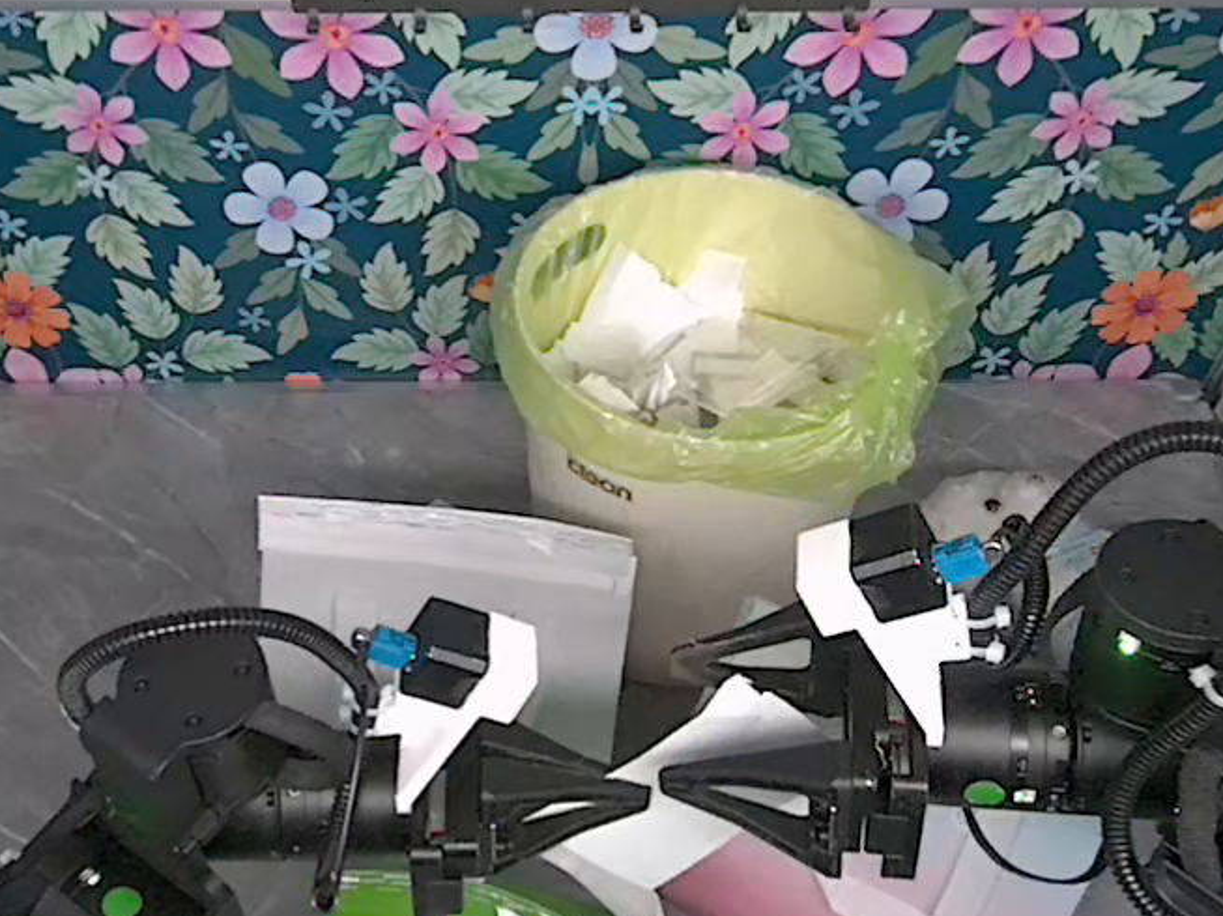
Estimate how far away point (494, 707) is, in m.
0.527
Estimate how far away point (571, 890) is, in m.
0.751
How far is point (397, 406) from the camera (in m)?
1.233
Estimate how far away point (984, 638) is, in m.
0.511
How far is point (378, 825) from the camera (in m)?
0.567
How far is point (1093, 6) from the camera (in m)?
0.988
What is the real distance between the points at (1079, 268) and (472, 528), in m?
0.648
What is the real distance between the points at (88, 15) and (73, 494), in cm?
38.5
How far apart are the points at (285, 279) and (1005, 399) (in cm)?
65.4
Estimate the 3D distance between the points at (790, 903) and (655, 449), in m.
0.283
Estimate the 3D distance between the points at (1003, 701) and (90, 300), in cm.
90.0
